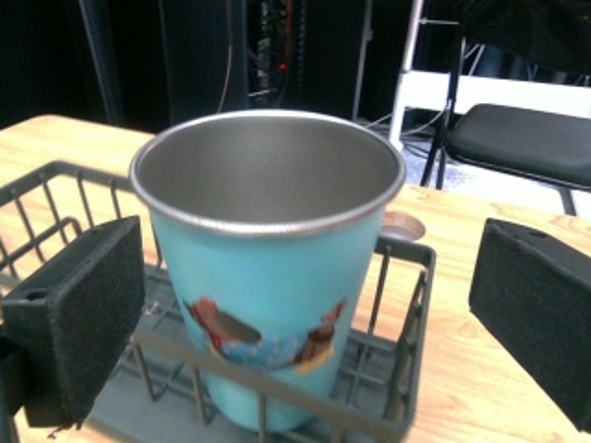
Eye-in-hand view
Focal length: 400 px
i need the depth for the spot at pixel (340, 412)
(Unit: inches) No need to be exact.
Depth: 5 inches.
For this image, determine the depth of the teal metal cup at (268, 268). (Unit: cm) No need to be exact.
It's 11 centimeters away.
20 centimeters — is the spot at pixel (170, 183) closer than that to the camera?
Yes
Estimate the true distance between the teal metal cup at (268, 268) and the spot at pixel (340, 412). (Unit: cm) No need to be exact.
Around 5 centimeters, point to point.
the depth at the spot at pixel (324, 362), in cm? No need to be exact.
Estimated at 15 centimeters.
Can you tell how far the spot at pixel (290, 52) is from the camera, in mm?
Around 1908 millimeters.
